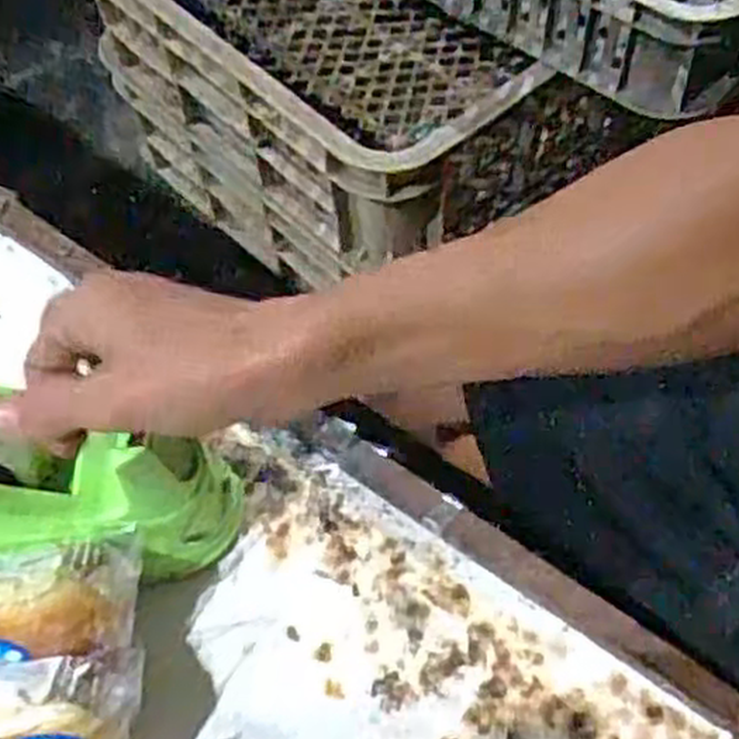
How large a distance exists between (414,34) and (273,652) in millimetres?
643

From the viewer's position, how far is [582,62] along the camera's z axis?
0.656 metres

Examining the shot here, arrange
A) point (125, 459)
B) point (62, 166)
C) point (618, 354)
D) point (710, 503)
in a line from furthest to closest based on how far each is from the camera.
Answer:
point (62, 166), point (710, 503), point (125, 459), point (618, 354)

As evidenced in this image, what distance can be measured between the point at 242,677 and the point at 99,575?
0.288 feet

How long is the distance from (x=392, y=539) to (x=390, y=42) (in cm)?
57.5

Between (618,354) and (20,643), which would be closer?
(618,354)

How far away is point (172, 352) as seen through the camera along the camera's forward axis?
362 millimetres

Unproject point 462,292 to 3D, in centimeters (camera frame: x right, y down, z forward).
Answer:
(3.7, -3.0, 35.6)

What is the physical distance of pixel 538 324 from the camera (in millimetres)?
355

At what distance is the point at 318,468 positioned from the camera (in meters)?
0.505

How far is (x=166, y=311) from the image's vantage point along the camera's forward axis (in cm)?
37.0

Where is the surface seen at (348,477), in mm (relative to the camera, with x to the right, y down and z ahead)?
(-9, 56, 500)

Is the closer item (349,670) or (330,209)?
(349,670)

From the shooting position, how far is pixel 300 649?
464 mm

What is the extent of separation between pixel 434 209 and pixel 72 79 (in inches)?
20.29

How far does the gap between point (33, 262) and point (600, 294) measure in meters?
0.376

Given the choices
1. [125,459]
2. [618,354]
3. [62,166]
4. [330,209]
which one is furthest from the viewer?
[62,166]

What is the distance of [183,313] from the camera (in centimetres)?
36.9

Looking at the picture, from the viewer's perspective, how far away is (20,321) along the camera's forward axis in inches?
22.50

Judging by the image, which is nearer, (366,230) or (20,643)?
(20,643)

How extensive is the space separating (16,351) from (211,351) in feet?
0.801

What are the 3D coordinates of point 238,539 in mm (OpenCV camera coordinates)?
(-64, 86, 492)

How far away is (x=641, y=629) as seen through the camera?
17.75 inches
